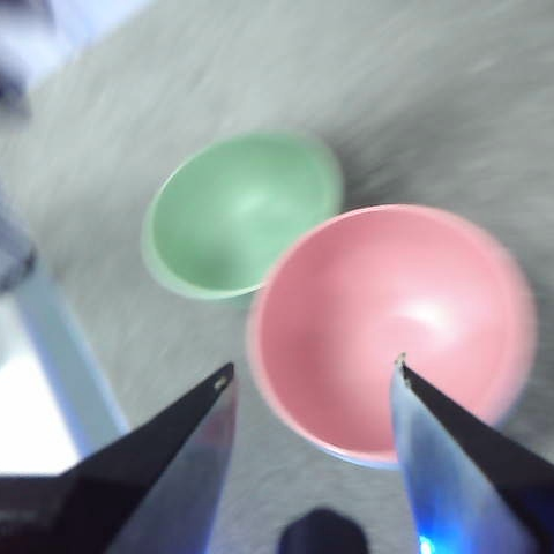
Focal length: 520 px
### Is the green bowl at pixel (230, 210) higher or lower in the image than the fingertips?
Higher

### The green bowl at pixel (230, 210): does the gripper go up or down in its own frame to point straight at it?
Down

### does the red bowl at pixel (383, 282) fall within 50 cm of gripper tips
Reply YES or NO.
YES

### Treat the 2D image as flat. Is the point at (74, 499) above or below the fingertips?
Below

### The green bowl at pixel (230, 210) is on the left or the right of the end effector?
Left

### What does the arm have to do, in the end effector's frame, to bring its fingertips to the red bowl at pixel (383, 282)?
4.8 cm to the right, then 6.1 cm down, then 21.6 cm forward

